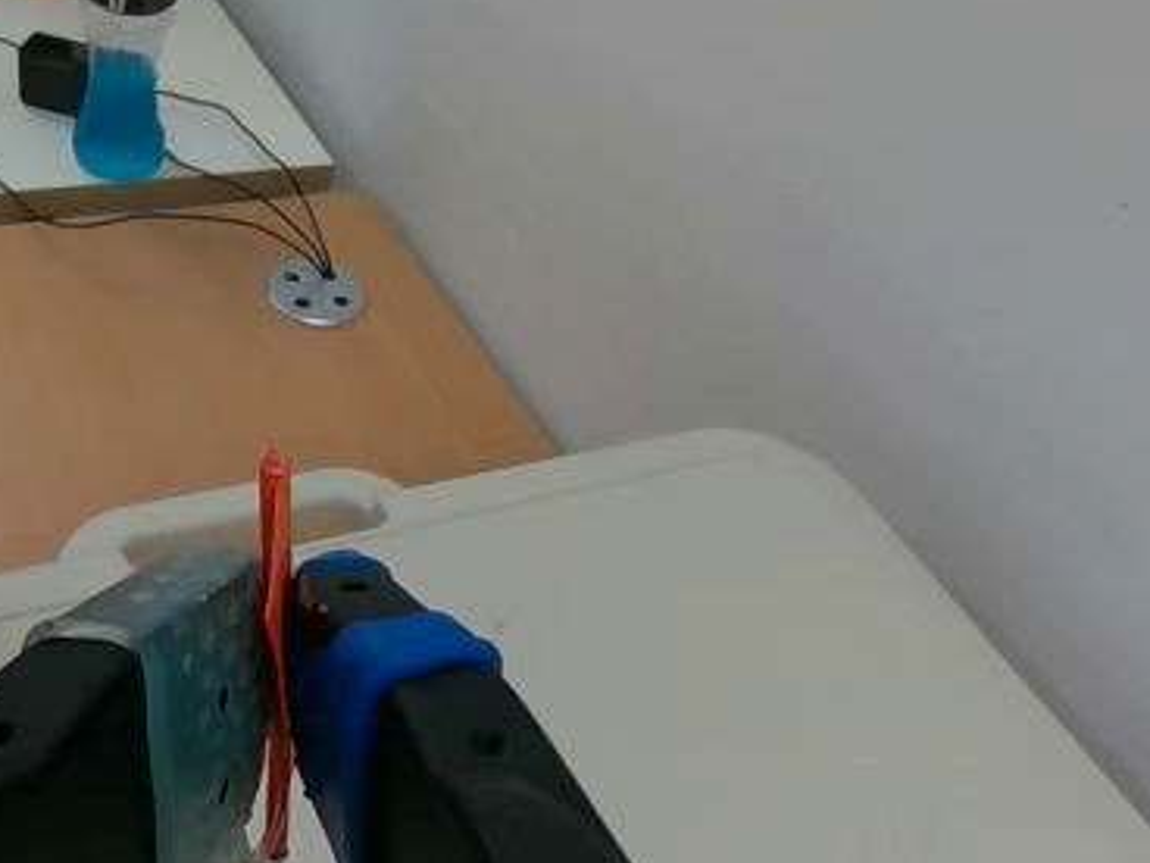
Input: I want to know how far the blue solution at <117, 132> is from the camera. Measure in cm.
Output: About 92.2 cm from the camera.
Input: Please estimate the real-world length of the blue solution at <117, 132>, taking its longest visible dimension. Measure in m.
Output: Around 0.093 m, longest side.
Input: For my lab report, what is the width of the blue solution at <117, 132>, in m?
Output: Around 0.058 m across.
